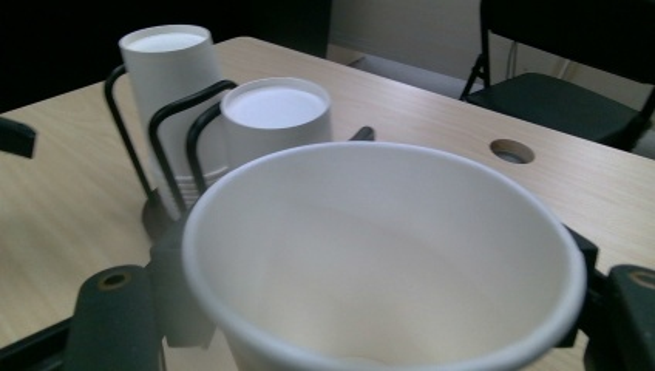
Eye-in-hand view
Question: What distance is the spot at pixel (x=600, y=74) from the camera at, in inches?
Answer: 47.5 in

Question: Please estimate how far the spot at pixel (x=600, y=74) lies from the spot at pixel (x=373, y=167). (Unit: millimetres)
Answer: 1534 mm

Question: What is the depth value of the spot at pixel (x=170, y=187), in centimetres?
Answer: 22.3 cm

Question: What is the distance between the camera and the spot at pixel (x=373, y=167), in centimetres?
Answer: 9.2 cm

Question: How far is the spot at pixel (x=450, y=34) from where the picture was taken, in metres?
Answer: 1.433 m

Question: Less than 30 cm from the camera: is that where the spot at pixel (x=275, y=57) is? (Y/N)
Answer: N

